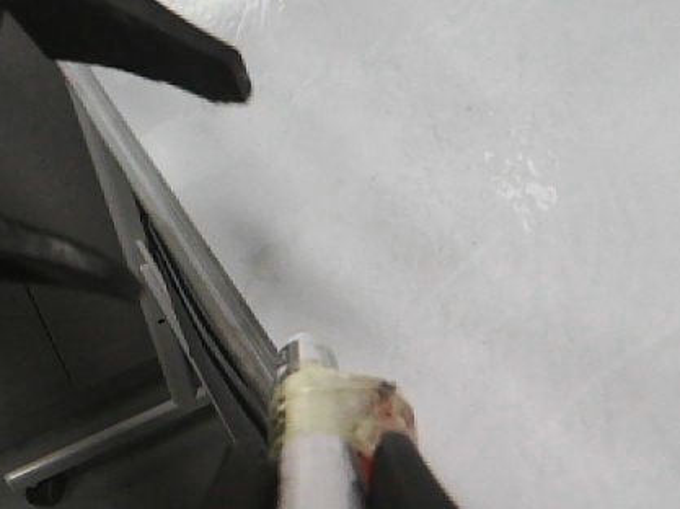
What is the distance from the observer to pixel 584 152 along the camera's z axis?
0.854 feet

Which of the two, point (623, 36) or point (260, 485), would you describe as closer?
point (260, 485)

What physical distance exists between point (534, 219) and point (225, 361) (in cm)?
18.0

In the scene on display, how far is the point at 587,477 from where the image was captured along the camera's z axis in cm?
23.7

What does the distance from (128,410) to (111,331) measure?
0.177 m

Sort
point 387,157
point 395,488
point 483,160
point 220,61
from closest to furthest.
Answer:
point 395,488
point 220,61
point 483,160
point 387,157

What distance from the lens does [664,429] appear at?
0.739ft

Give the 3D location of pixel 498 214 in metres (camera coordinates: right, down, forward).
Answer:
(0.055, -0.014, 0.278)

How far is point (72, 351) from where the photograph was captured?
4.043ft

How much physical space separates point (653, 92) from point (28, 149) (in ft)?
2.962

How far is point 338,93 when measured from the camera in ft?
1.154

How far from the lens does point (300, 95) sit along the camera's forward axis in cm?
37.1

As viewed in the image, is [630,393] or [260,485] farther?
[630,393]

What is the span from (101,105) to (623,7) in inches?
13.43

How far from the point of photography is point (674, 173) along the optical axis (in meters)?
0.239

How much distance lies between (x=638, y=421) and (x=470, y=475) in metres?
0.060

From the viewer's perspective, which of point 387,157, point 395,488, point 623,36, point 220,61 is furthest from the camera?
point 387,157

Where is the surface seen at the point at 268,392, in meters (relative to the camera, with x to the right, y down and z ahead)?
(-0.030, 0.058, 0.332)

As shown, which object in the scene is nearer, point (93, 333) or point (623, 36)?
point (623, 36)

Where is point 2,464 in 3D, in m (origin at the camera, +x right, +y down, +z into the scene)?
(-0.557, 0.346, 1.301)

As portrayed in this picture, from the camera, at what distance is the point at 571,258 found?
25.6 cm

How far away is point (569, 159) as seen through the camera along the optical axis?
0.865ft

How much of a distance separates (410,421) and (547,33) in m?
0.186
